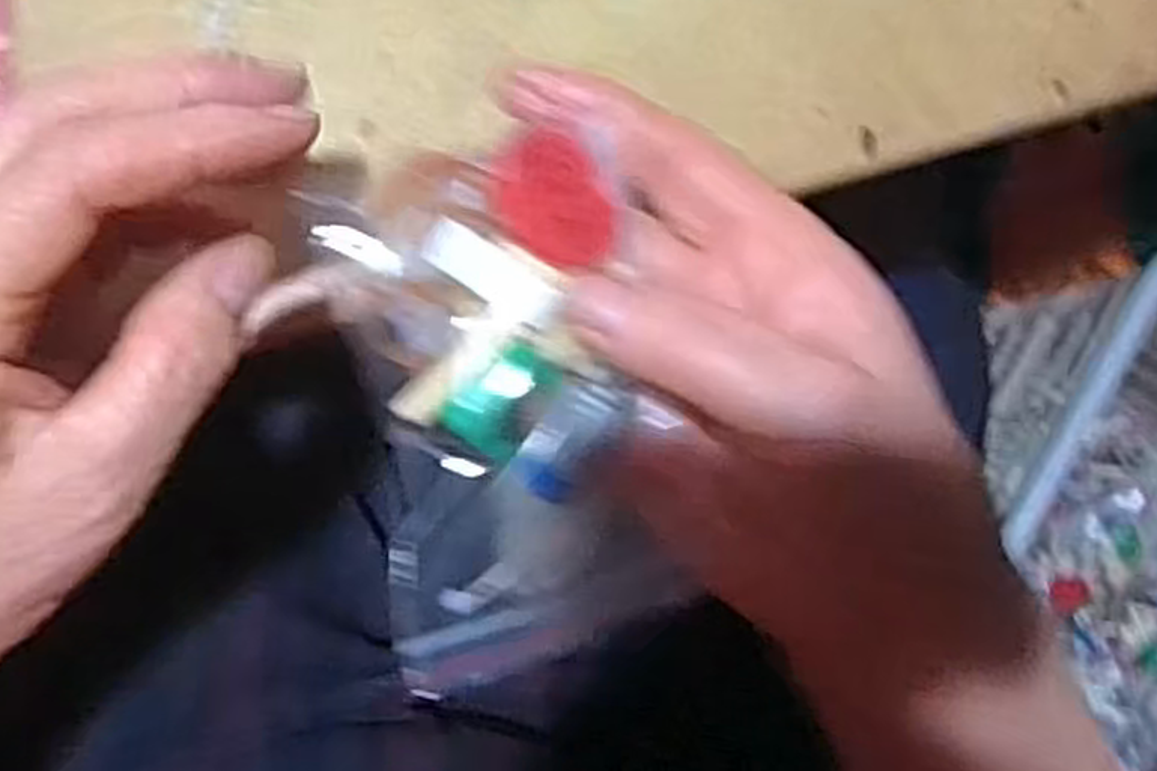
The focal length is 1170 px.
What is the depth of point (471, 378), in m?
0.24
